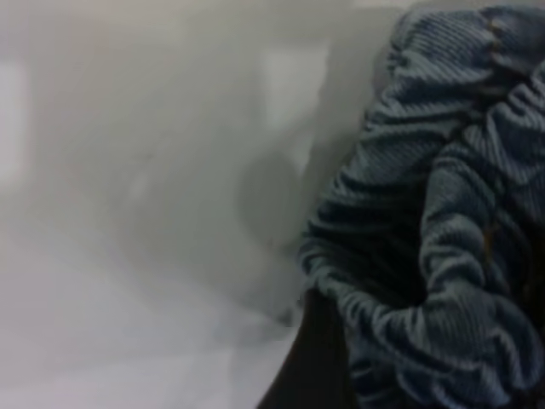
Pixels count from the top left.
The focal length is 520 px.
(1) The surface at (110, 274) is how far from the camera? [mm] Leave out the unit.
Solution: 123
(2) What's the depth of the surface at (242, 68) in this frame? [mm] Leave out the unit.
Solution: 122
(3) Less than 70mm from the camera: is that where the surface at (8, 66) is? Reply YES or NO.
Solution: NO
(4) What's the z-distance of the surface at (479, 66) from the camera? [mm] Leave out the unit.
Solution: 111
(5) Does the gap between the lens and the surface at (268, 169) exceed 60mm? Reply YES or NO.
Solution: YES
